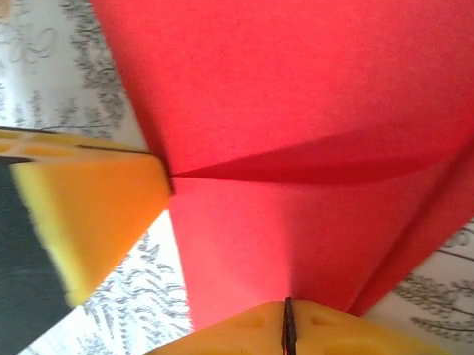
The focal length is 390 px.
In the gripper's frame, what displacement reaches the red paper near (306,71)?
Right by 0.003 m / up by 0.057 m / forward by 0.006 m.
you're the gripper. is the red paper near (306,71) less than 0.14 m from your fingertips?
Yep.
